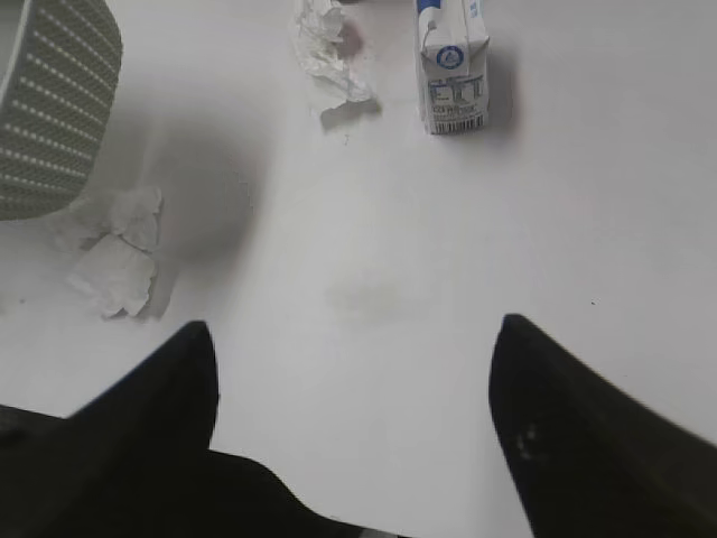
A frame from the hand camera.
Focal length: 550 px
distance from camera to the surface at x=378, y=56? Report lengths in cm.
Answer:
40.0 centimeters.
The surface at x=501, y=376 is how far from the camera? Report lengths in cm.
Answer:
11.3 centimeters.
Can you tell me whether the surface at x=71, y=212 or the surface at x=690, y=203 is closer to the camera?
Answer:
The surface at x=690, y=203.
how far away is the surface at x=443, y=442 from the camera in this shot
Report lengths in cm.
Answer:
33.9 centimeters.
How far does the camera sit from the surface at x=569, y=202? Report lengths in cm.
Answer:
35.3 centimeters.
Say the depth of the surface at x=336, y=141. Report lengths in cm.
Answer:
39.2 centimeters.
